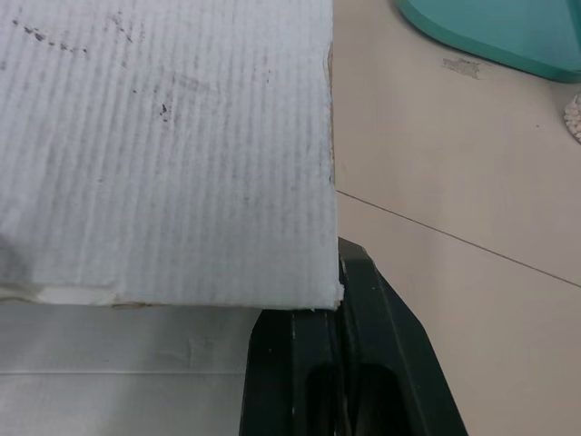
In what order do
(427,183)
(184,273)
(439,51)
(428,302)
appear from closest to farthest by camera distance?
(184,273) < (428,302) < (427,183) < (439,51)

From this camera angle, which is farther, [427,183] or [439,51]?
[439,51]

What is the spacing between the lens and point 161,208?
0.200ft

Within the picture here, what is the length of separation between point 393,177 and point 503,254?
0.209 ft

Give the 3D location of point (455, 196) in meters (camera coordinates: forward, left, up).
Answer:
(0.182, -0.084, 0.011)

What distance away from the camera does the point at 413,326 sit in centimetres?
6.1

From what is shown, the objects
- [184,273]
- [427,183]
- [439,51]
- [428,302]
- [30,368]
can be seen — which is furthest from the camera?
[439,51]

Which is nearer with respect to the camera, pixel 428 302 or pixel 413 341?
pixel 413 341

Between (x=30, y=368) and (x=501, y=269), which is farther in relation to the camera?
(x=501, y=269)

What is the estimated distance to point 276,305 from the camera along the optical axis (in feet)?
0.20

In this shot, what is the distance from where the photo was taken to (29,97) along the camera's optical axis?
6.3cm

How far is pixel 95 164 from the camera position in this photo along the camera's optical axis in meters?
0.06

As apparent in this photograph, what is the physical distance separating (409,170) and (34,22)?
0.16 m

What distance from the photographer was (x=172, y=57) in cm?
6.8

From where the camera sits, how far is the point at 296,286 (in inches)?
2.39

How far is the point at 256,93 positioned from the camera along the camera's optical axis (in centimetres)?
6.8

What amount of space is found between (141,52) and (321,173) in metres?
0.04

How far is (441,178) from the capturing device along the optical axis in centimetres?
18.7

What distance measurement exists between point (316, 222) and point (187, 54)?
0.135 feet

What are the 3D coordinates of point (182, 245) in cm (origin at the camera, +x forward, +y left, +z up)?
(6.0, 1.9, -0.5)

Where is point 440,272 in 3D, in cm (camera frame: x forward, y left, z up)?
(15.7, -6.6, -2.4)

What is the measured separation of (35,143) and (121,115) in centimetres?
1.5

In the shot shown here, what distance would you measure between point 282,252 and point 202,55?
0.04 meters
